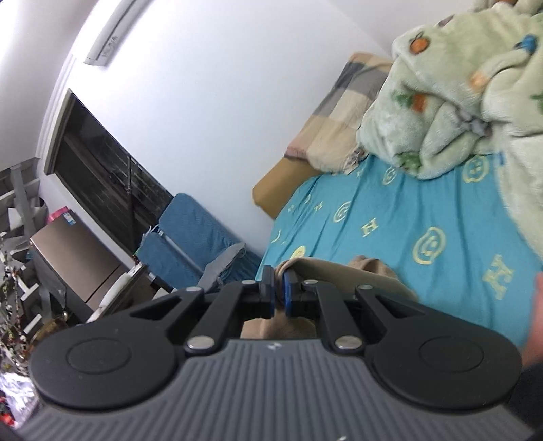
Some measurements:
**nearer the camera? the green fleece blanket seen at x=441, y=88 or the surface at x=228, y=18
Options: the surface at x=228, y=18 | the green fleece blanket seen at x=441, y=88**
the green fleece blanket seen at x=441, y=88

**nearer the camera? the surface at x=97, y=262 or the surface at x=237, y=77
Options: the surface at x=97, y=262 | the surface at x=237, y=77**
the surface at x=237, y=77

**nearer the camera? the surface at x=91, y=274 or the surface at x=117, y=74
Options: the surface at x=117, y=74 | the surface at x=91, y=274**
the surface at x=117, y=74

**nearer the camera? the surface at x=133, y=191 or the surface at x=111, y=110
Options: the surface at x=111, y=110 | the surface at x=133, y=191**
the surface at x=111, y=110

